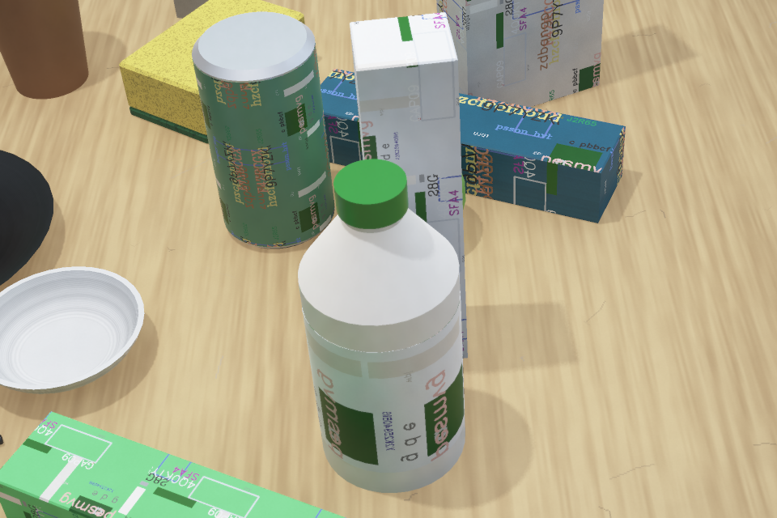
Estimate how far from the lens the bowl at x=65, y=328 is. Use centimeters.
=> 68.9
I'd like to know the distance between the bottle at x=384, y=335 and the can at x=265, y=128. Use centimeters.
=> 18.8
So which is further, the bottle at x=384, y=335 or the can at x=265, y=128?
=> can
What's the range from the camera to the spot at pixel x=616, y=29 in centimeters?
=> 88.7
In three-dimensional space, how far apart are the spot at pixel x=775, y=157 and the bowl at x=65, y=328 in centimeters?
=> 42.8
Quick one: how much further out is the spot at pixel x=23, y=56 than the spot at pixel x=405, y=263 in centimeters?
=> 31.8
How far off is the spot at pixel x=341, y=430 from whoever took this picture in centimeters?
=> 57.7
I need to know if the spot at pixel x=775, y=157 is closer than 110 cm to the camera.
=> yes
